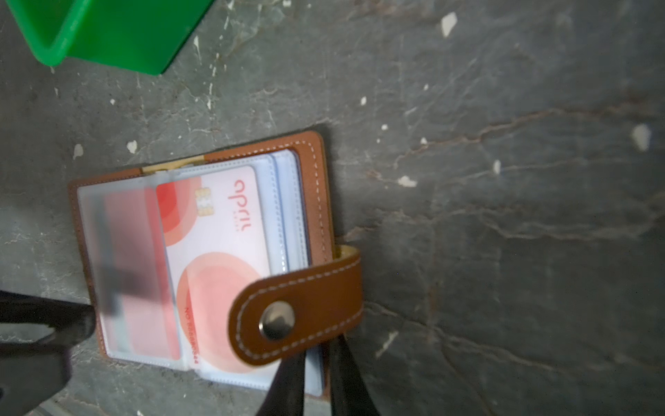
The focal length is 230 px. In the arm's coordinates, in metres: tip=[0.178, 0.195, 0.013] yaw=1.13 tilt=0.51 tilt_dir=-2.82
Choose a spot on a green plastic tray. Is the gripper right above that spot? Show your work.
Green plastic tray: at (132, 35)
Where the gripper would land: (315, 341)
Error right in the picture: about -0.070 m
Error up in the picture: about 0.114 m
Picture right, in the arm's axes = (cos(yaw), sin(yaw)) = (cos(1.13), sin(1.13)) = (0.427, 0.904)
Picture up, in the arm's axes = (-sin(yaw), cos(yaw)) = (-0.904, 0.427)
Move = error right * picture right + error up * picture up = -0.070 * (0.427, 0.904) + 0.114 * (-0.904, 0.427) = (-0.133, -0.015) m
Goal = tip + move = (0.178, 0.195) + (-0.133, -0.015) = (0.045, 0.180) m
Distance to move = sqrt((-0.133)^2 + (-0.015)^2) = 0.134 m
Lined up (within 0.02 m)? 0.134 >= 0.02, so no
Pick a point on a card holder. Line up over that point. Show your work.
Card holder: at (322, 291)
Where the gripper would land: (315, 341)
Error right in the picture: about 0.010 m
Error up in the picture: about 0.030 m
Picture right, in the arm's axes = (cos(yaw), sin(yaw)) = (cos(1.13), sin(1.13)) = (0.427, 0.904)
Picture up, in the arm's axes = (-sin(yaw), cos(yaw)) = (-0.904, 0.427)
Move = error right * picture right + error up * picture up = 0.010 * (0.427, 0.904) + 0.030 * (-0.904, 0.427) = (-0.023, 0.022) m
Goal = tip + move = (0.178, 0.195) + (-0.023, 0.022) = (0.155, 0.217) m
Distance to move = sqrt((-0.023)^2 + 0.022^2) = 0.032 m
Lined up before the move (within 0.02 m)? 0.032 >= 0.02, so no
